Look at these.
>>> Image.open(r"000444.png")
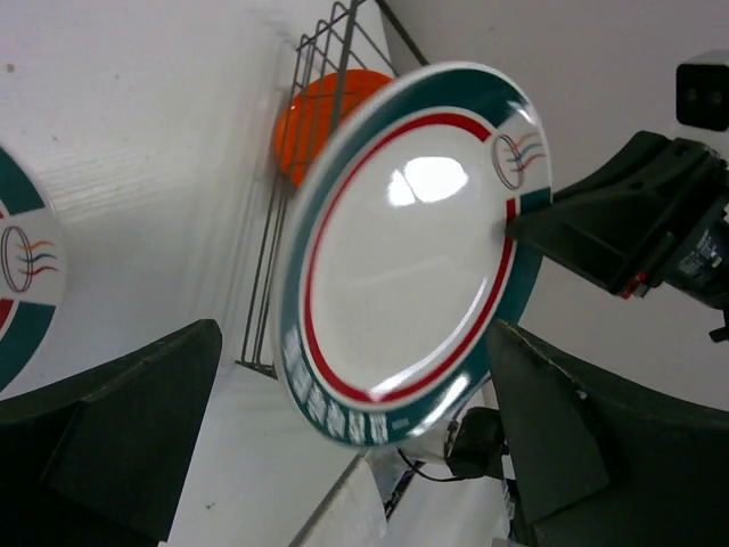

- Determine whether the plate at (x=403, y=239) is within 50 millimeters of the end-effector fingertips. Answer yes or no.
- no
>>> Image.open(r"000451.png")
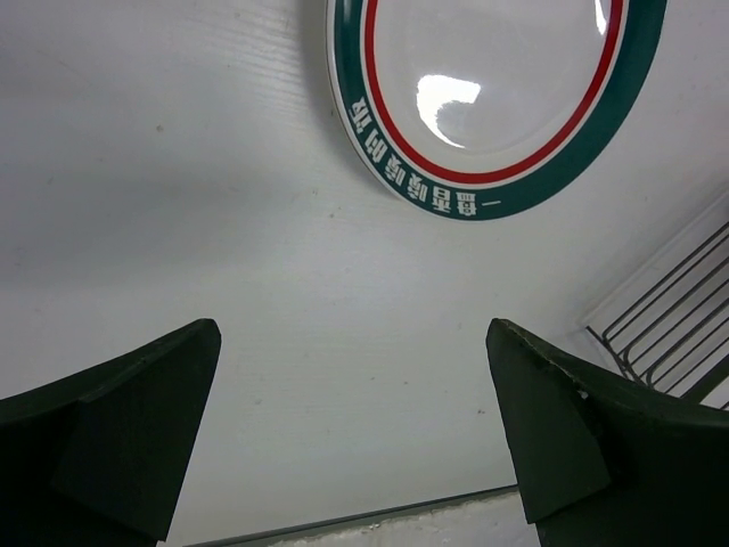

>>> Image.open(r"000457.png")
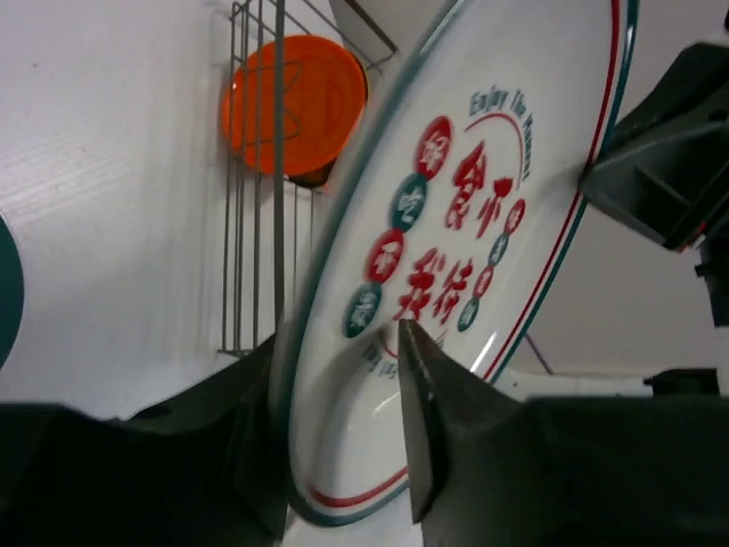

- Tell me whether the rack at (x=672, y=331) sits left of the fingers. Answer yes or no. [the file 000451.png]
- no
